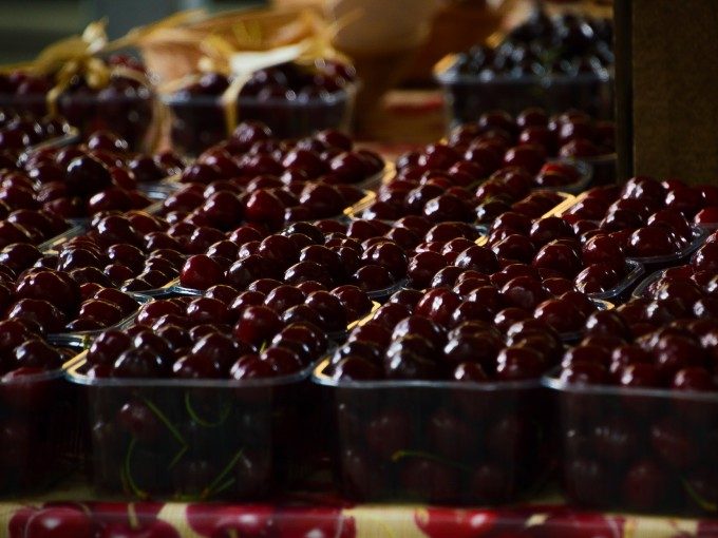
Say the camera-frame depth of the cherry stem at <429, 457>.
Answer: 35.9 inches.
